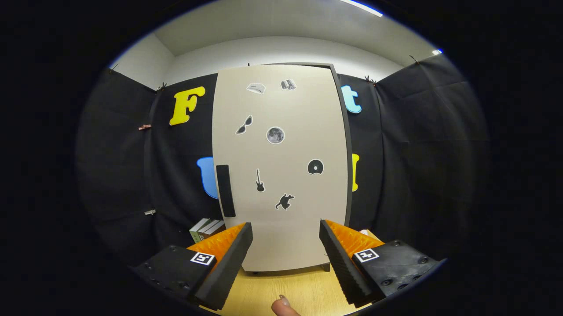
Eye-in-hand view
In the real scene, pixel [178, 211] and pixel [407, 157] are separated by 63.5 inches, point to point.
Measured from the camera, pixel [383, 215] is 34.3 inches away.
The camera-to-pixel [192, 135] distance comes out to 29.1 inches.
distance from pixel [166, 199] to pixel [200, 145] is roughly 19.4 inches
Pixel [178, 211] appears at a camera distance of 28.7 inches.
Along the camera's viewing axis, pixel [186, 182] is 29.5 inches out.
